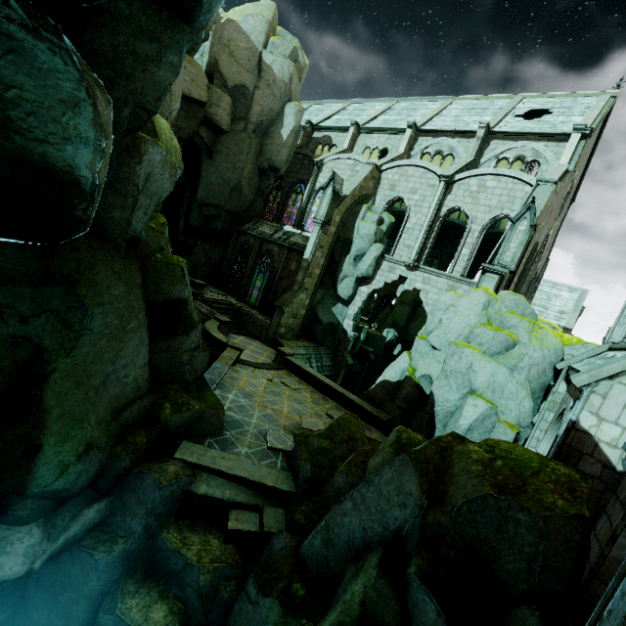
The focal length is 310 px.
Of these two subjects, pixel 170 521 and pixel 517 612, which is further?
pixel 170 521

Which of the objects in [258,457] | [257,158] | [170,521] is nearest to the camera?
[170,521]

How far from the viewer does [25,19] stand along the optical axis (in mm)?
4125

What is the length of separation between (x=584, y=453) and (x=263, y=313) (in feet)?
69.3

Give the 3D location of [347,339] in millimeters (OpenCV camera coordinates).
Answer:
(2768, 2144, 24953)

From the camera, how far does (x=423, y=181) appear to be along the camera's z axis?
75.4 feet

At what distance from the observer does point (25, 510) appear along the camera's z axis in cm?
635

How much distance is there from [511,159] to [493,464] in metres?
24.8

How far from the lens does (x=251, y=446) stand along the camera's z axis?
1069 centimetres

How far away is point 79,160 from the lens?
15.8 ft

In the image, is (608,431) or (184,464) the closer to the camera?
(608,431)

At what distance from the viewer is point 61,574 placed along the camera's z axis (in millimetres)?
7051

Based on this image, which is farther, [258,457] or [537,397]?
[537,397]

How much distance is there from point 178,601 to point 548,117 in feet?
110

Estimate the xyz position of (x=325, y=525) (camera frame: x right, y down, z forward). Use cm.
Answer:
(26, 450, 662)

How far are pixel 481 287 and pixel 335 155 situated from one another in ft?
61.0

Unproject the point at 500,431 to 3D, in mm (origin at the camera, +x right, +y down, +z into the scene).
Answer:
(7181, 4556, 12000)

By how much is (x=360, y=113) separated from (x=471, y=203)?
1977 centimetres

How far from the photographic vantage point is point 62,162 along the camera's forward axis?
4.63 meters

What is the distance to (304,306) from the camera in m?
24.0

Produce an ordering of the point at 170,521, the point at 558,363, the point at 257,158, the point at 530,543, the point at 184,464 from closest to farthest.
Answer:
the point at 530,543
the point at 170,521
the point at 184,464
the point at 558,363
the point at 257,158

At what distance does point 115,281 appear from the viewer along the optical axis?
777 cm

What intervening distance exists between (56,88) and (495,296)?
16392 millimetres
